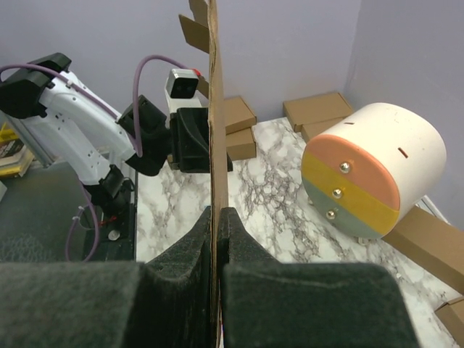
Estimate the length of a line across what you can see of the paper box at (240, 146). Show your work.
Real span: about 8.4 cm
Opposite edges: (238, 131), (243, 159)
Span in the image = sqrt((243 - 238)^2 + (159 - 131)^2) = 28 px
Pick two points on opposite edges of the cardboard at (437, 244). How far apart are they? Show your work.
Real span: about 10.6 cm
Opposite edges: (422, 267), (450, 226)
Span in the image = sqrt((450 - 422)^2 + (267 - 226)^2) = 50 px
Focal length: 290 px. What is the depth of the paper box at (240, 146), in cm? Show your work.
Depth = focal length * real span / span in the image = 290 * 8.4 / 28 = 87.0 cm
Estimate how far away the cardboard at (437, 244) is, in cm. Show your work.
Depth = focal length * real span / span in the image = 290 * 10.6 / 50 = 61.5 cm
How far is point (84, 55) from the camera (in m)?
0.76
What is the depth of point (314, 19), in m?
0.81
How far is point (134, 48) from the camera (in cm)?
77.1
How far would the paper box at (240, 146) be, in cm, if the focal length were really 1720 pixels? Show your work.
Depth = focal length * real span / span in the image = 1720 * 8.4 / 28 = 516.0 cm
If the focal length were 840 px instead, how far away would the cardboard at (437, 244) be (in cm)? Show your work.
Depth = focal length * real span / span in the image = 840 * 10.6 / 50 = 178.1 cm
